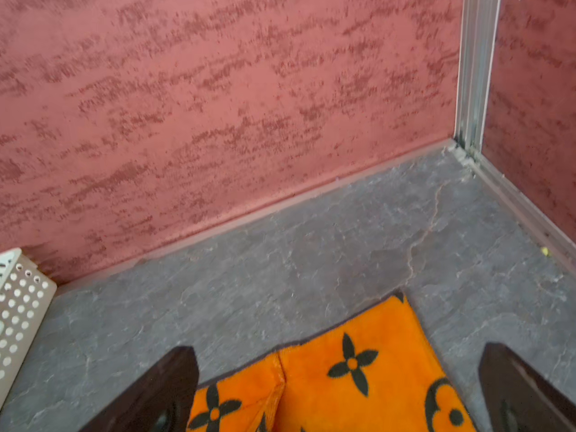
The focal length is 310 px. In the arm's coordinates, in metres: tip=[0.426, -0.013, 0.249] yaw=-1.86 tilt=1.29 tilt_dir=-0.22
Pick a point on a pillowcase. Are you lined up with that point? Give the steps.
Pillowcase: pixel (350, 409)
Spot straight below the gripper: below the image
Offset right in the image ≈ -0.043 m
Offset up in the image ≈ 0.048 m
Image right, in the arm's axes = (cos(yaw), sin(yaw)) = (cos(-1.86), sin(-1.86)) = (-0.285, -0.958)
Image up, in the arm's axes = (-sin(yaw), cos(yaw)) = (0.958, -0.285)
Move = offset right × image right + offset up × image up = -0.043 × (-0.285, -0.958) + 0.048 × (0.958, -0.285) = (0.058, 0.028) m
Target = tip + move = (0.426, -0.013) + (0.058, 0.028) = (0.484, 0.015) m
Distance to move = √(0.058² + 0.028²) = 0.064 m
Lined up (within 0.02 m)? 0.064 ≥ 0.02, so no
